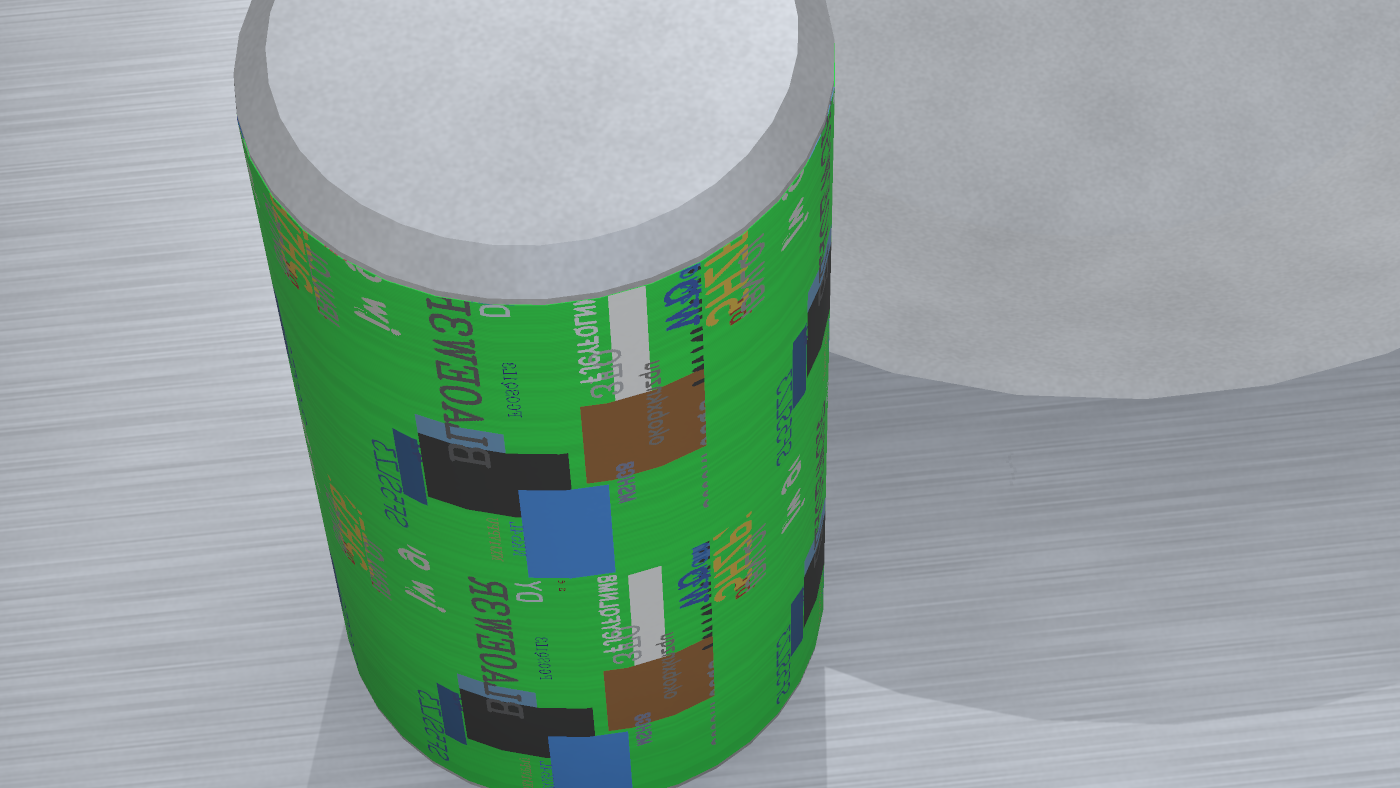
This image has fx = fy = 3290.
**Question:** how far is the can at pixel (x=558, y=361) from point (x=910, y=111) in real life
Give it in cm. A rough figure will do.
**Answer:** 16

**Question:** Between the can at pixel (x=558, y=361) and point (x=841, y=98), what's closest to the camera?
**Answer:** can at pixel (x=558, y=361)

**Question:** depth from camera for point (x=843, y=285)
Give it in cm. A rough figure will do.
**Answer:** 47

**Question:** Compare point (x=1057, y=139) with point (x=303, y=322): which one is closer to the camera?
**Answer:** point (x=303, y=322)

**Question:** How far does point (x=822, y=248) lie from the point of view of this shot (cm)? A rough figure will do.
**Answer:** 37

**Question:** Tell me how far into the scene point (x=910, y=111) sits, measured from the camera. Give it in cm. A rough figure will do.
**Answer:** 50

